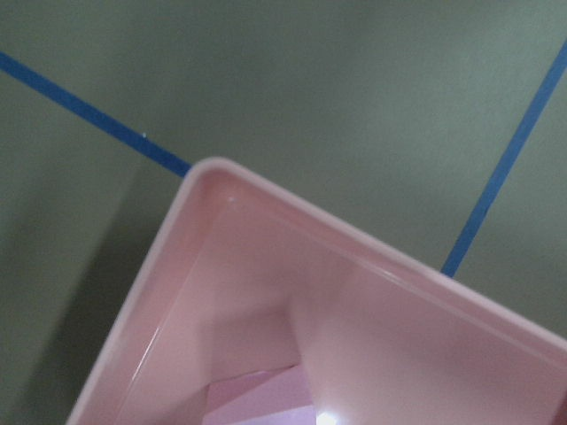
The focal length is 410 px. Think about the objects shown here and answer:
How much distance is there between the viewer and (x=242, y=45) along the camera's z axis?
0.911ft

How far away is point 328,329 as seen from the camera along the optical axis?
28.3 centimetres

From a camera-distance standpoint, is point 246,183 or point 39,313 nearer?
point 246,183

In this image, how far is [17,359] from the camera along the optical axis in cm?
27.2

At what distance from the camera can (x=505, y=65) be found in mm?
288

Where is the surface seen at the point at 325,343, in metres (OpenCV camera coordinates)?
(0.029, 0.089, 0.283)

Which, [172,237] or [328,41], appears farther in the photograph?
[328,41]

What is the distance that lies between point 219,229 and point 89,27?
160mm

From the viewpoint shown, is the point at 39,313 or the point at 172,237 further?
the point at 39,313

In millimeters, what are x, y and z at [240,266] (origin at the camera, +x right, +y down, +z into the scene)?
(-29, 35, 279)

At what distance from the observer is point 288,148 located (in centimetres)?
28.1

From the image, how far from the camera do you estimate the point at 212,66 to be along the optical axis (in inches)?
10.90

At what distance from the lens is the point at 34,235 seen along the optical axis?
0.272m

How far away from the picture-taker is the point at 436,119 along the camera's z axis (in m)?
0.286

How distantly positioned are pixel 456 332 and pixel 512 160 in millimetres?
127

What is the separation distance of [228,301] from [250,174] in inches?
5.08

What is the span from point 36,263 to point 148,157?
0.102m

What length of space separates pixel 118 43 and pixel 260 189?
170mm

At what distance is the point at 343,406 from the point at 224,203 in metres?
0.162

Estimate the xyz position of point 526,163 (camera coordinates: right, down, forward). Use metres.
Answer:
(0.172, -0.036, 0.290)

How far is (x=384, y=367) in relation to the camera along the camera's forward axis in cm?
28.5
